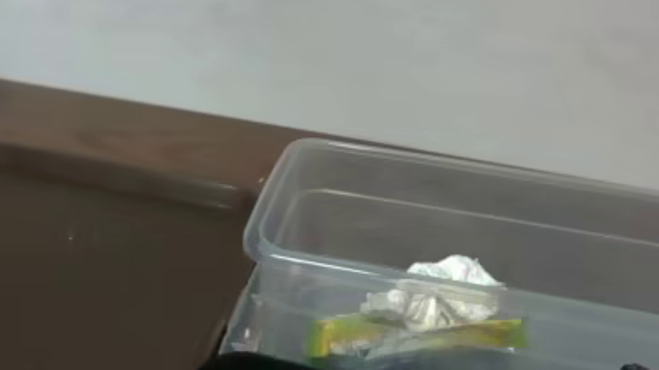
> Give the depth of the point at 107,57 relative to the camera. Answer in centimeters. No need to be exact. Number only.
61
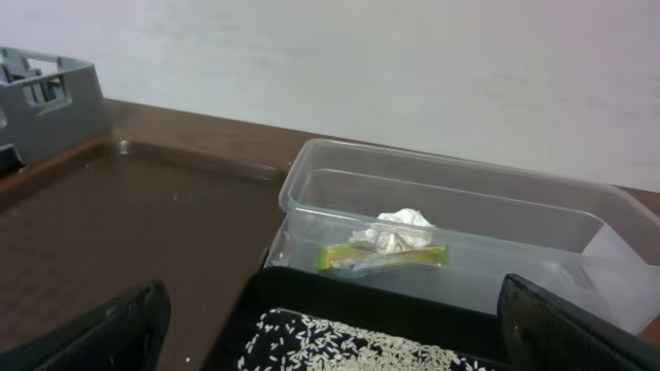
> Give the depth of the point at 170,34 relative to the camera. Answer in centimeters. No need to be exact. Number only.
57
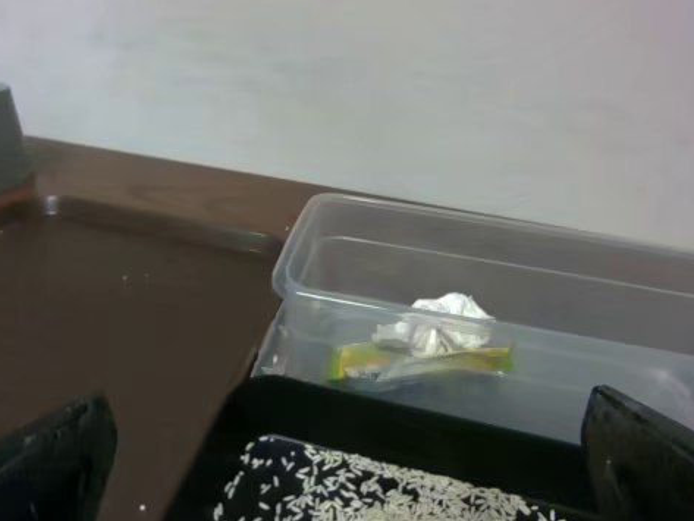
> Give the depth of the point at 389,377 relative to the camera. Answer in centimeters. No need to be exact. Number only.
29
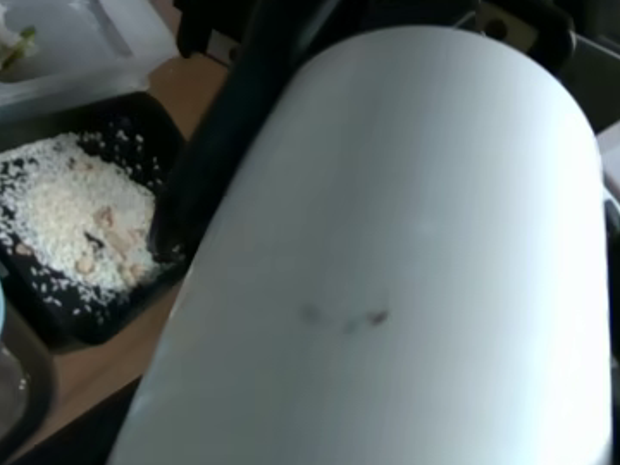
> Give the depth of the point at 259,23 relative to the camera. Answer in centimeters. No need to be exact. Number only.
10
